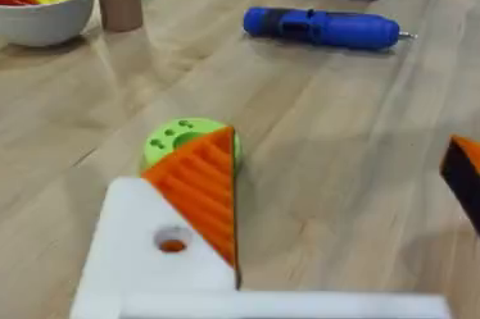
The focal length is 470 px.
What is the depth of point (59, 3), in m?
0.554
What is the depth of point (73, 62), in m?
0.586
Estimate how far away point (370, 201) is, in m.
0.399
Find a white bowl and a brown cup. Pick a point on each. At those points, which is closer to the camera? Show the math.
White bowl: pixel (35, 24), depth ≈ 56.3 cm
Brown cup: pixel (121, 0), depth ≈ 63.3 cm
Comparison: 56.3 < 63.3
Closer to the camera: white bowl
